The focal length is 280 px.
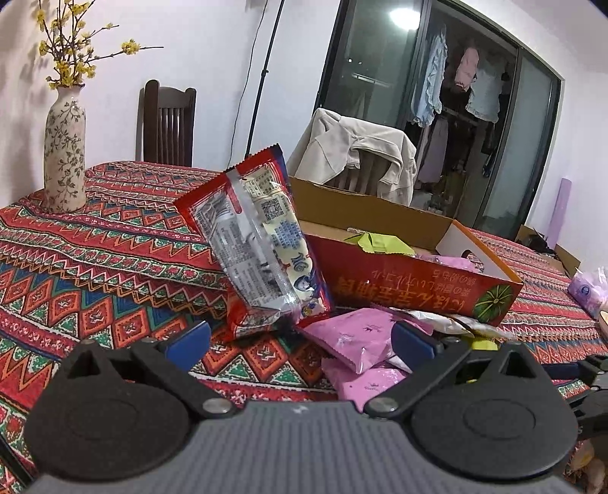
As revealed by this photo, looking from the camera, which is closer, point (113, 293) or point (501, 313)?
point (113, 293)

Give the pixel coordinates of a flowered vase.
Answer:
(65, 152)

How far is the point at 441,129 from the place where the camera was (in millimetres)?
2985

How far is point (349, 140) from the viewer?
1159 mm

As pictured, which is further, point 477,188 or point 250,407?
point 477,188

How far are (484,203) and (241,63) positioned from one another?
7.809ft

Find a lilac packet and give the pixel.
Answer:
(589, 289)

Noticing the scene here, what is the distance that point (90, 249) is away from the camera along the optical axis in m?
0.264

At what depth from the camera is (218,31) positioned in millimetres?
1000

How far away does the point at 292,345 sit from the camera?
0.736 ft

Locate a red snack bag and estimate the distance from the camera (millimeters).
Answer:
(262,247), 216 millimeters

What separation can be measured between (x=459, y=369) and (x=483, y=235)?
854 mm

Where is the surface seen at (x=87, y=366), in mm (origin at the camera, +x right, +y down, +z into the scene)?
(-71, 38, 69)

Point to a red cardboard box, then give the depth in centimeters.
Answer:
(410, 283), 27.0 centimeters

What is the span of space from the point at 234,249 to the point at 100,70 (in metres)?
0.618

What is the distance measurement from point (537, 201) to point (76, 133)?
3329 mm

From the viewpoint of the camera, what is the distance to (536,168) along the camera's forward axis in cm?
203.6

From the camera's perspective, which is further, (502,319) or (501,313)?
(502,319)

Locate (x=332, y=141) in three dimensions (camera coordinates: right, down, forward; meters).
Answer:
(0.130, -0.482, 1.158)

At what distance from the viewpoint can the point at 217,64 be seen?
44.82 inches

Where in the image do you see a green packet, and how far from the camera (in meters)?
(380, 243), 0.259 meters

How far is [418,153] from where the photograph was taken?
300.1 centimetres
